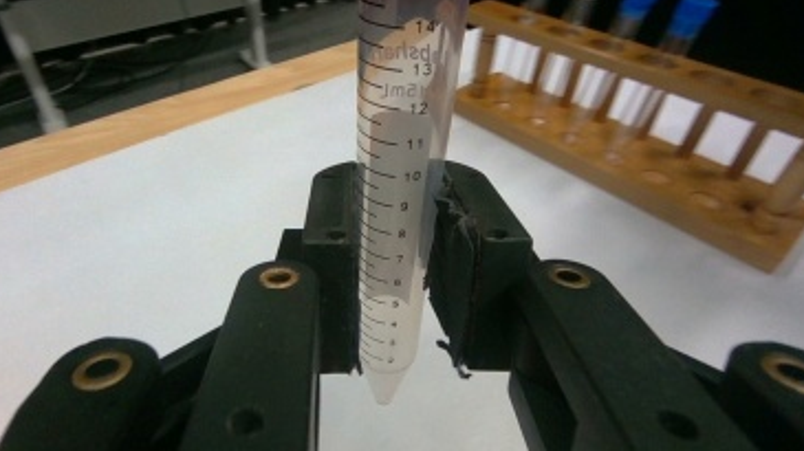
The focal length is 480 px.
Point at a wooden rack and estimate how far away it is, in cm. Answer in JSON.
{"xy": [743, 214], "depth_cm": 27.8}
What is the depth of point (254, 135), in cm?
37.2
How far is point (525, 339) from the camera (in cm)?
7.1
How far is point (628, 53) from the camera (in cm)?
28.4
